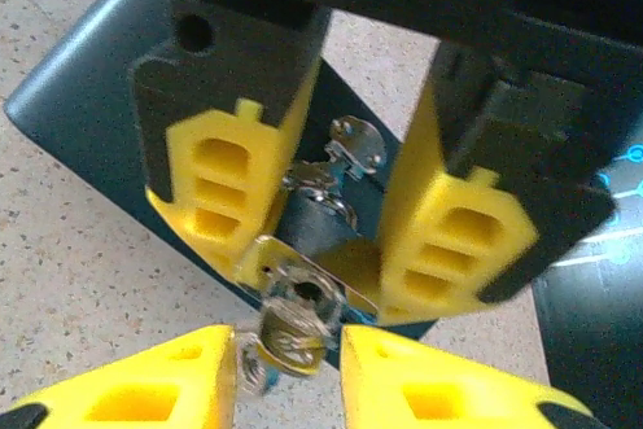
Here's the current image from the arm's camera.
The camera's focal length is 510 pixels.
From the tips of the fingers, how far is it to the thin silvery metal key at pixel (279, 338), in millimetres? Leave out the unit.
9
